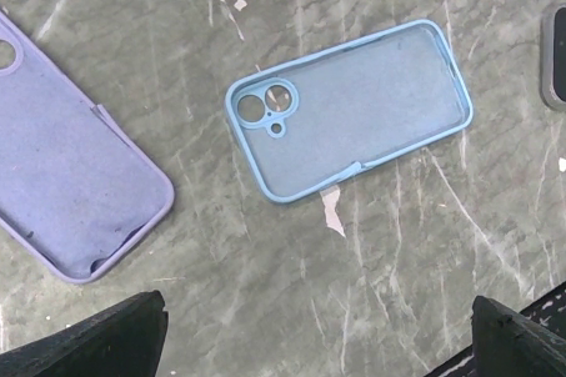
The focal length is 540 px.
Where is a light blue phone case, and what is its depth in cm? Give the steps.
Position in the image: (372, 99)
Edges: (325, 50), (373, 167)
Apparent size = sqrt((373 - 325)^2 + (167 - 50)^2) = 126 px
True size ≈ 7.7 cm
Distance = focal length * true size / apparent size = 540 * 7.7 / 126 = 33.0 cm
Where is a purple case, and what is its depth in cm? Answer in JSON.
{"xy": [31, 146], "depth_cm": 27.9}
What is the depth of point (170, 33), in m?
0.31
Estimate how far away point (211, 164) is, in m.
0.31
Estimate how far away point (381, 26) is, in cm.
35.0
